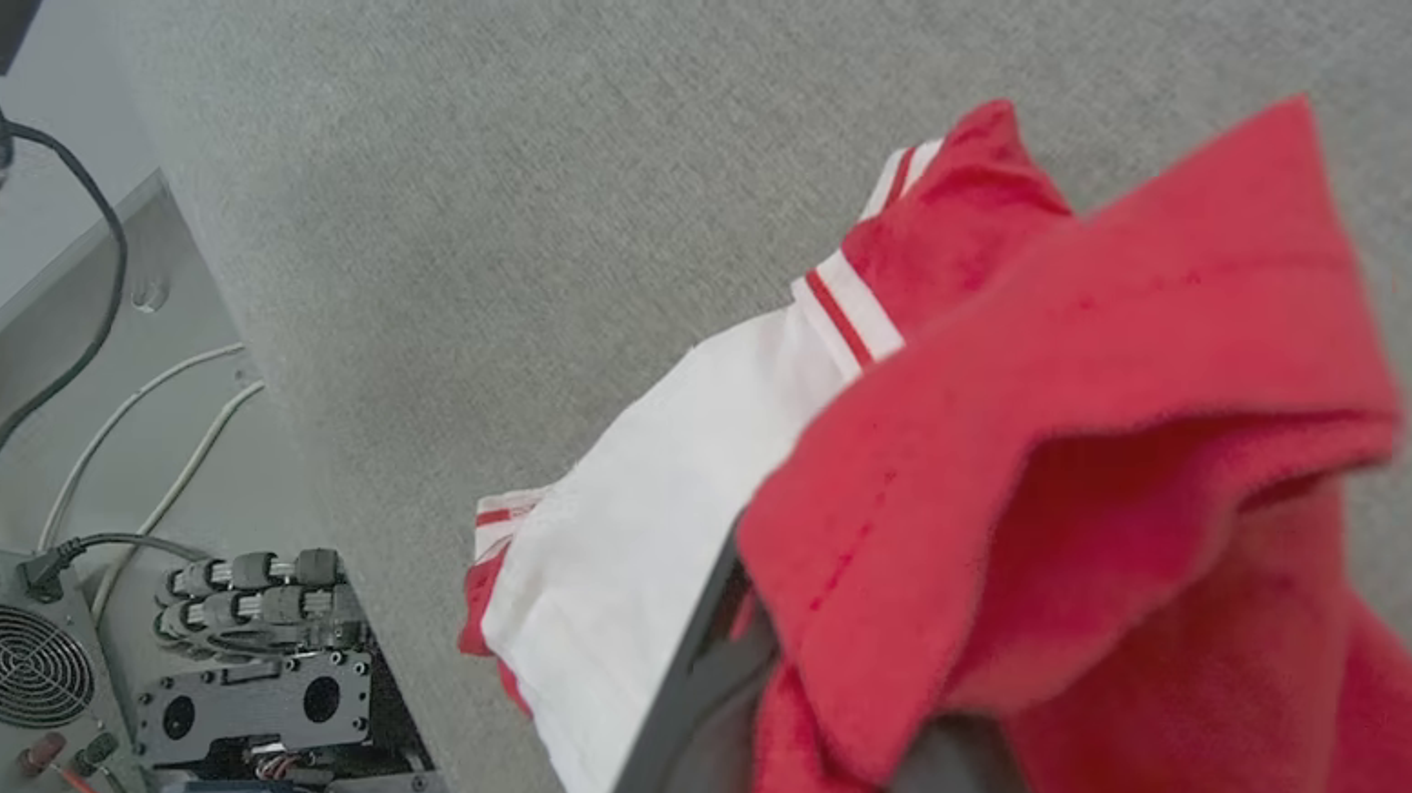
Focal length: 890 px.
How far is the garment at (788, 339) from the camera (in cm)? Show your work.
Real span ≈ 17.0 cm
Endpoints: (511, 696), (955, 126)
Span in the image = √((955 - 511)² + (696 - 126)²) = 723 px
Depth = focal length × real span / span in the image = 890 × 17.0 / 723 = 20.9 cm
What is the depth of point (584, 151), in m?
0.266
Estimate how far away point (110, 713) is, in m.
0.718
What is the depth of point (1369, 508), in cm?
17.3
